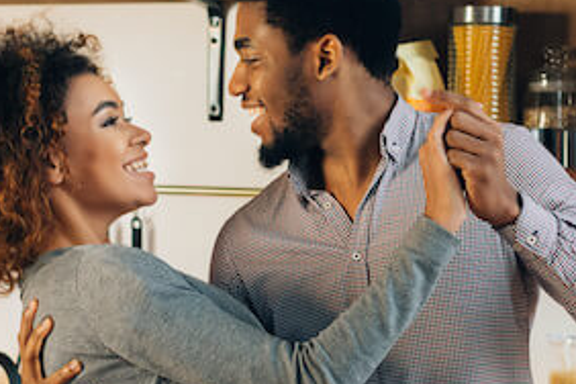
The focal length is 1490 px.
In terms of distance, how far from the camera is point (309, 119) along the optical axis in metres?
1.91

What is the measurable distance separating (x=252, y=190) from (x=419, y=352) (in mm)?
1118

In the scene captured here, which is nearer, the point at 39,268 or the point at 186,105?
the point at 39,268

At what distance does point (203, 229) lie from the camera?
300cm

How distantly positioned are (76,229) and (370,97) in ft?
1.35

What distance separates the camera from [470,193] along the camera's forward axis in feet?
5.38

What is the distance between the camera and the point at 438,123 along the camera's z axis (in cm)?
160

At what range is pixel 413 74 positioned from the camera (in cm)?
252

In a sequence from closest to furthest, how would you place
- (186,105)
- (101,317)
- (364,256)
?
(101,317), (364,256), (186,105)

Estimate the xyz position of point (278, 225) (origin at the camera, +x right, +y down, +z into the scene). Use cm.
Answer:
(-1, 5, 200)

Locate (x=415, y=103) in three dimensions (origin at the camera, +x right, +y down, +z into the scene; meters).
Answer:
(0.20, -0.14, 2.39)

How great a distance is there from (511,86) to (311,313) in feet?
2.60

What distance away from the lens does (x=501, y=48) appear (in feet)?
8.30

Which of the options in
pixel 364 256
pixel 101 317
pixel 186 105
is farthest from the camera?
pixel 186 105

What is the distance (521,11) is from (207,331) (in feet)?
4.40

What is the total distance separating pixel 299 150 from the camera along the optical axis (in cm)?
191

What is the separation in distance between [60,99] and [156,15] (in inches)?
47.6

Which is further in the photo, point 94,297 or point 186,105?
point 186,105

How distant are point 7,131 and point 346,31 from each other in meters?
0.43

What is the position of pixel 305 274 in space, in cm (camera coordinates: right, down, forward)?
(2, 11, 195)

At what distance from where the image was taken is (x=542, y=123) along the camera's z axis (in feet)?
8.20

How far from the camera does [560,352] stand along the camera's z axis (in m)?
2.64
